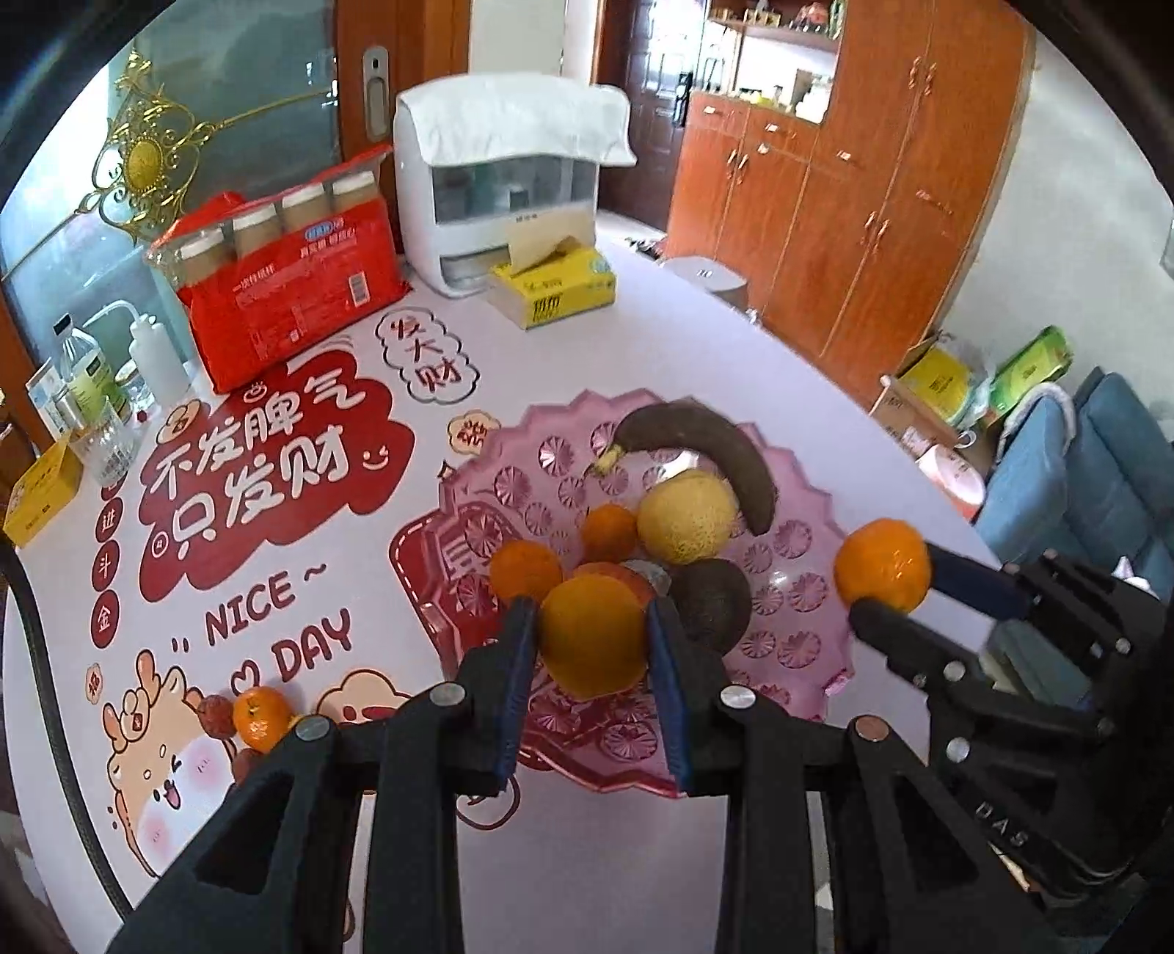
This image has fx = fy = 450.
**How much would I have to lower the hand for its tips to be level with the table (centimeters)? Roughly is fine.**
17 centimeters

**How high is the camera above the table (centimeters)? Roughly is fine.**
29 centimeters

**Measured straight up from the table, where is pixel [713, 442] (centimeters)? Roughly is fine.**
7 centimeters

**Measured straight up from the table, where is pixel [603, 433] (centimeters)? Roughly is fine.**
5 centimeters

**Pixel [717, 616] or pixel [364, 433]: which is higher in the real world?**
Pixel [717, 616]

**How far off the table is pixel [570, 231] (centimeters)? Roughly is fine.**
10 centimeters

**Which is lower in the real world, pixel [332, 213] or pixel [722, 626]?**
Pixel [722, 626]

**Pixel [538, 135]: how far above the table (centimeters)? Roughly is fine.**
22 centimeters

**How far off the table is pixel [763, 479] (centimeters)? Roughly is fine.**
7 centimeters

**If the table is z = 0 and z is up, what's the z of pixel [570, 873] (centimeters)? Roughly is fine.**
0 centimeters

